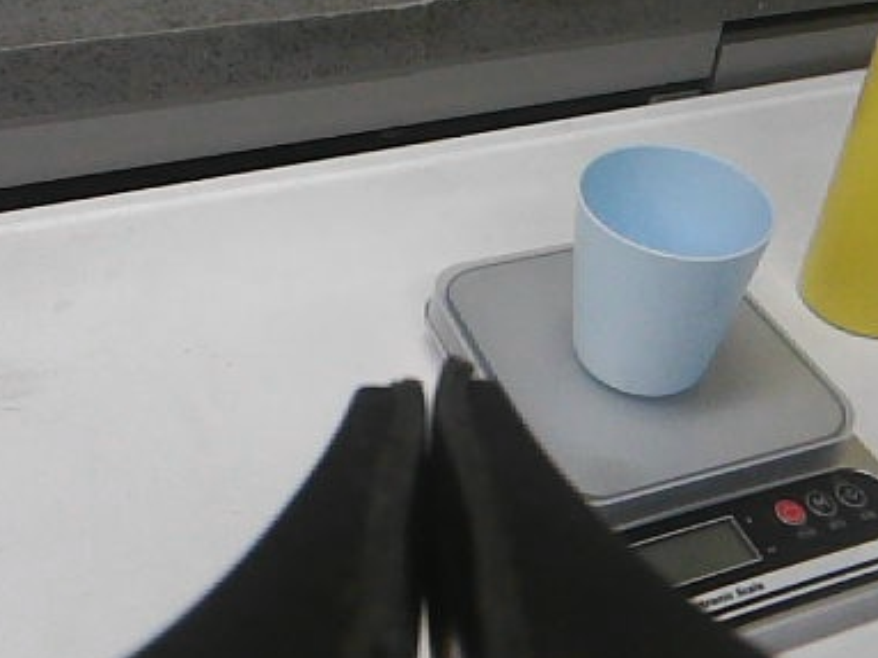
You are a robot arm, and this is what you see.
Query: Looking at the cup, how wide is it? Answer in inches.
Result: 2.5 inches.
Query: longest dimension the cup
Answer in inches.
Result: 3.9 inches.
